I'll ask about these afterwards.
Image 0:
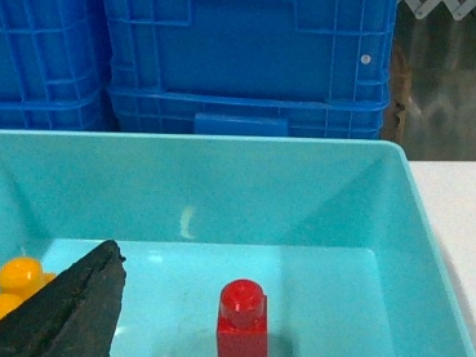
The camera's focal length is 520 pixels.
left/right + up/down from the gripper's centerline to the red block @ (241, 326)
4.0 centimeters left, 17.8 centimeters down
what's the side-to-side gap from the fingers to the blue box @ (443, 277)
6.7 centimeters right
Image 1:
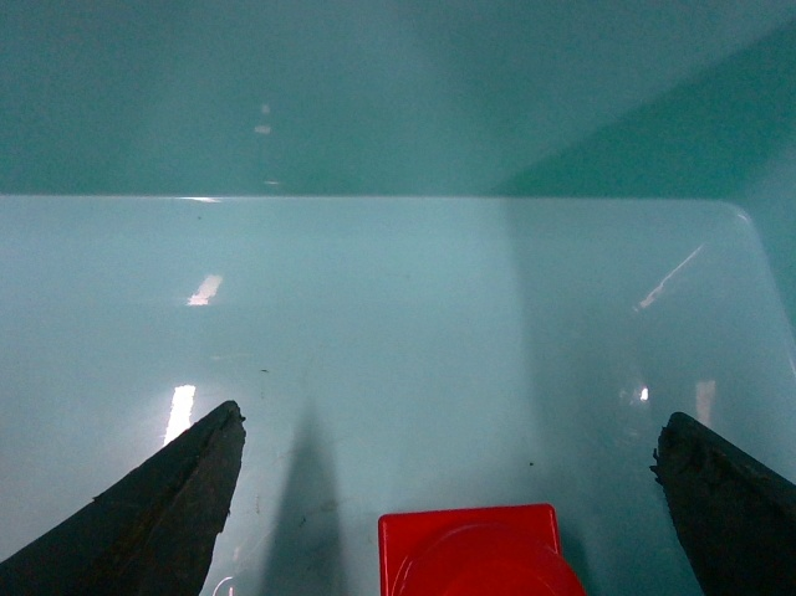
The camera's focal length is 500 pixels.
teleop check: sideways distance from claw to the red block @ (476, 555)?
0.2 centimeters right
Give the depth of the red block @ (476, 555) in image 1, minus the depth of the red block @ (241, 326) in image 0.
-23.6 centimeters
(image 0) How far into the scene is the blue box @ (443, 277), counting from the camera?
around 26.3 centimeters
